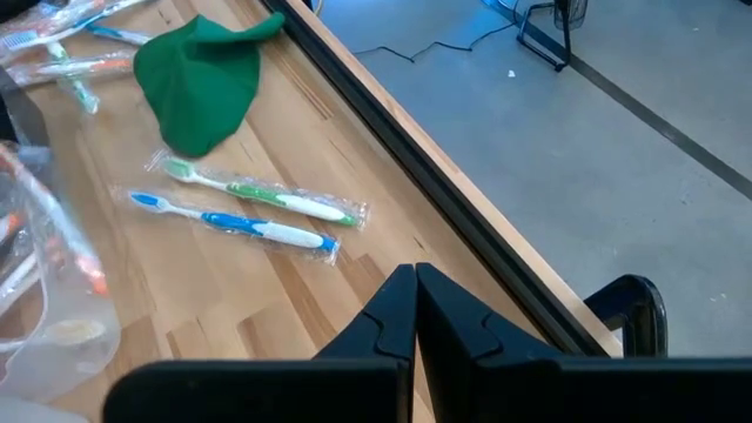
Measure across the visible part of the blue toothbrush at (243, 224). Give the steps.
Physical size ≈ 18.5 cm
Endpoints: (130, 199), (339, 246)
Apparent size = √((339 − 130)² + (246 − 199)²) = 214 px
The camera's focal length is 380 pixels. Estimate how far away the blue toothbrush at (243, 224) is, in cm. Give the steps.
Distance = focal length × physical size / apparent size = 380 × 18.5 / 214 = 32.9 cm
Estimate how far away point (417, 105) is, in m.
1.59
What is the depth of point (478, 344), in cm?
6.1
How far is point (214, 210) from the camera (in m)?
0.33
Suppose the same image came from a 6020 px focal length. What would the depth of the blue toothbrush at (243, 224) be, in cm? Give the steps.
Distance = focal length × physical size / apparent size = 6020 × 18.5 / 214 = 520.4 cm
